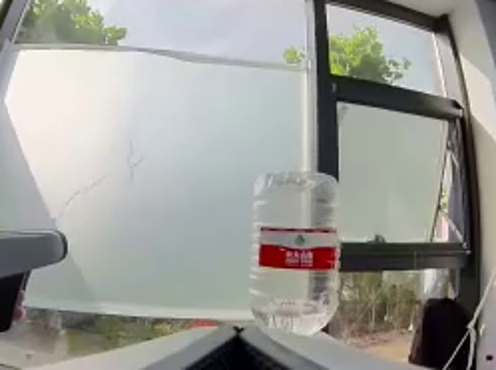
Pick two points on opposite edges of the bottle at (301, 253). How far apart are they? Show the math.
Real span ≈ 21.1 cm
Endpoints: (253, 251), (337, 255)
Span in the image = √((337 − 253)² + (255 − 251)²) = 84 px
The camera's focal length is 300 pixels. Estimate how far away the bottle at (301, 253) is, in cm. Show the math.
Distance from the camera = focal length × real span / span in the image = 300 × 21.1 / 84 = 75.4 cm
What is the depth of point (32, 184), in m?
1.203
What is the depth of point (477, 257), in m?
1.336
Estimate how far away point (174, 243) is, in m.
1.248
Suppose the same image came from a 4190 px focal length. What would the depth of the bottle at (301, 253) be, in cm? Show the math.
Distance from the camera = focal length × real span / span in the image = 4190 × 21.1 / 84 = 1052.5 cm
